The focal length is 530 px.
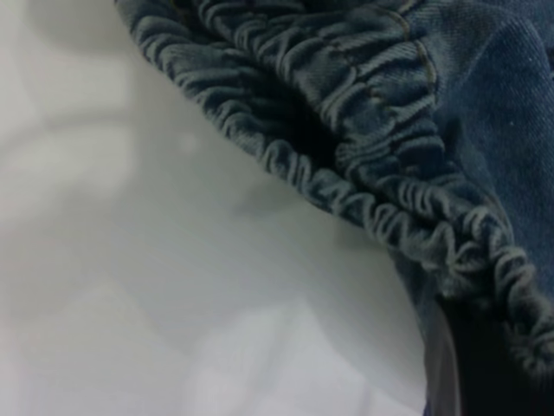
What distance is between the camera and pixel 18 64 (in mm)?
165

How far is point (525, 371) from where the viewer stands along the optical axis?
94mm

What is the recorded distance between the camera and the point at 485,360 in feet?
0.314

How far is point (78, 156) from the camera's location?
0.173 meters

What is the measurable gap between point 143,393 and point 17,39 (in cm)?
12.4

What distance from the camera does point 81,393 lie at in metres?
0.185

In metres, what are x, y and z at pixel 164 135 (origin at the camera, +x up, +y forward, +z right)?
(0.026, 0.179, -0.040)

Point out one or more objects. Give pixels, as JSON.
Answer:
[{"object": "ruffled waistband", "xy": [345, 122]}]

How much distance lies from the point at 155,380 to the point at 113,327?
25 millimetres

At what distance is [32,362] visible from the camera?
0.179 m

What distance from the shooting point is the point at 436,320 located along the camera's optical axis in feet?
0.380

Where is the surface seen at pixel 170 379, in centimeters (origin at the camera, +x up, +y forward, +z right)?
(-5.9, 19.2, -4.0)

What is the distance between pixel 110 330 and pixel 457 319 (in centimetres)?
12.2

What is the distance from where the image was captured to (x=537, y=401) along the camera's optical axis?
8.5cm

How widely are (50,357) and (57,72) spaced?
0.094 m
